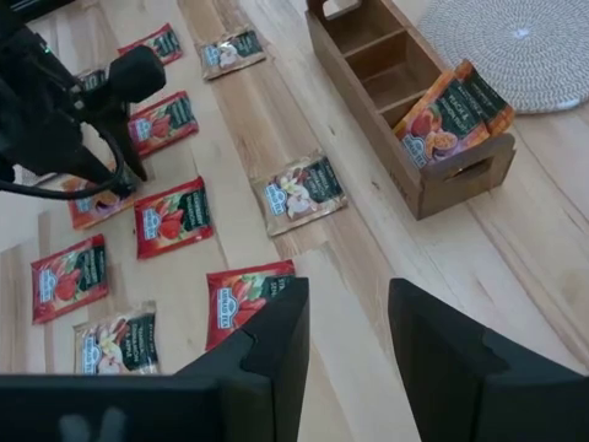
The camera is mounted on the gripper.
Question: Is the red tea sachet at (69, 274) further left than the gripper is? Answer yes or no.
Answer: Yes

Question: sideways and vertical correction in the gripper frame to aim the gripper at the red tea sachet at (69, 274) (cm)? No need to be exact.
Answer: Left by 24 centimeters, then down by 12 centimeters

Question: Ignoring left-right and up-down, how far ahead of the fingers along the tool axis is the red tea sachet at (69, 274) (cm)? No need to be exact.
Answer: Roughly 24 centimeters

